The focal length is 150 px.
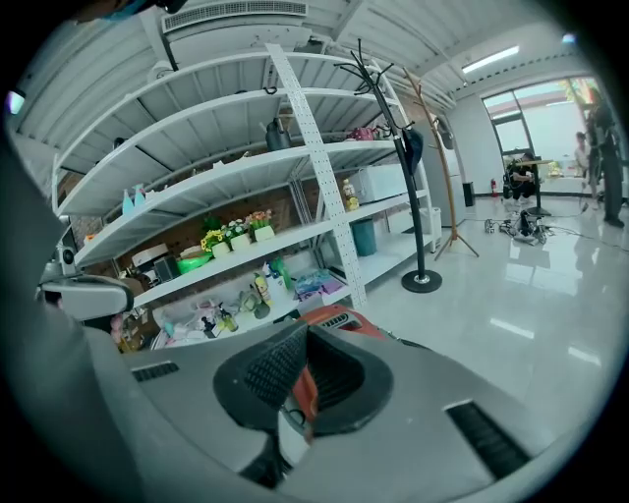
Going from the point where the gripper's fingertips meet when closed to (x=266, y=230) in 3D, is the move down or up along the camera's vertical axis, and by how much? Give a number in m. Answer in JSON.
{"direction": "up", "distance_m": 0.186}

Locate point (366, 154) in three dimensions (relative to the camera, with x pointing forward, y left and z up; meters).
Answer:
(1.103, -0.461, 0.827)

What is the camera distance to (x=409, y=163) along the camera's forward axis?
719mm

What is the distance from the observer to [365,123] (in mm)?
1234

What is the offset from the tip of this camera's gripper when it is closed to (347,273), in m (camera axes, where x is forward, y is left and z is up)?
(0.778, -0.220, -0.085)

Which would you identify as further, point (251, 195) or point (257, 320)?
point (251, 195)

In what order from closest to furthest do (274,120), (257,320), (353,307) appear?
(274,120) → (257,320) → (353,307)

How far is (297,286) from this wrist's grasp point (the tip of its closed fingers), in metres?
0.85

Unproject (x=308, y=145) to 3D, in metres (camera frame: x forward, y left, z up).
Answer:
(0.700, 0.023, 0.566)

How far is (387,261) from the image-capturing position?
1037 mm

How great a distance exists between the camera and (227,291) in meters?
1.27

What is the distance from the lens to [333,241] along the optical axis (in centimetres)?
118.3

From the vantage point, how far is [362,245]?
1.21 metres

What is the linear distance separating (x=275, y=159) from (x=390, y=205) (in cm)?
79.6

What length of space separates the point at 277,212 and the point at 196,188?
760mm

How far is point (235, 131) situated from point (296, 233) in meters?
0.90

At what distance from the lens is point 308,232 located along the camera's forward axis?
0.77 meters

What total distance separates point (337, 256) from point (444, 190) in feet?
5.43

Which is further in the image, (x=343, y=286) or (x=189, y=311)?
(x=189, y=311)

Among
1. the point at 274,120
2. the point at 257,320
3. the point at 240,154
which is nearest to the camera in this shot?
the point at 274,120

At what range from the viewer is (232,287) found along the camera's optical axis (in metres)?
1.28

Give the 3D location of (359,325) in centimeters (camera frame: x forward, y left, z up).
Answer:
(28.2, -9.7, -15.5)

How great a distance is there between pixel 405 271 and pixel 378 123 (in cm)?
178.0

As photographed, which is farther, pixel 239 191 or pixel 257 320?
pixel 239 191

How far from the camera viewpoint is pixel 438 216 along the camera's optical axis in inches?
46.51

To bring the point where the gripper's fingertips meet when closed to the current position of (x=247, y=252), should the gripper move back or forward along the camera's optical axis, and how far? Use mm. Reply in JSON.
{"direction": "forward", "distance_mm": 581}

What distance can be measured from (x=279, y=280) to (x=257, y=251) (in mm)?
370
